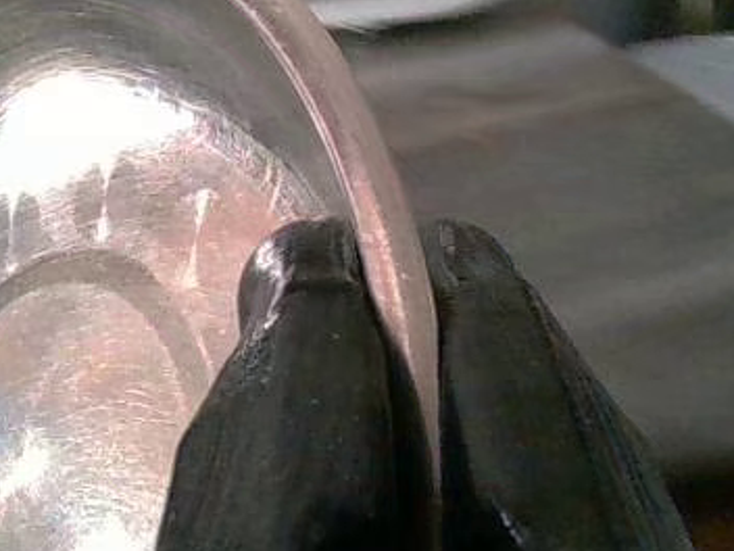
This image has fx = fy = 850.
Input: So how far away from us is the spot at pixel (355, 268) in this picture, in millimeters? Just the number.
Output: 81
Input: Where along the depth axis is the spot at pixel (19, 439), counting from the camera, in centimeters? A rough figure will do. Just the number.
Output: 15
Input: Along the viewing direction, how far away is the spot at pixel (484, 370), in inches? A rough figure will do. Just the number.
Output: 3
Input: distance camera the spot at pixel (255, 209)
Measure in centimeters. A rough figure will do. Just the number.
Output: 13
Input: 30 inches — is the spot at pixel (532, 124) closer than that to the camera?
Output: yes
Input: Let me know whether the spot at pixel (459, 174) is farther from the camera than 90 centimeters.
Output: no
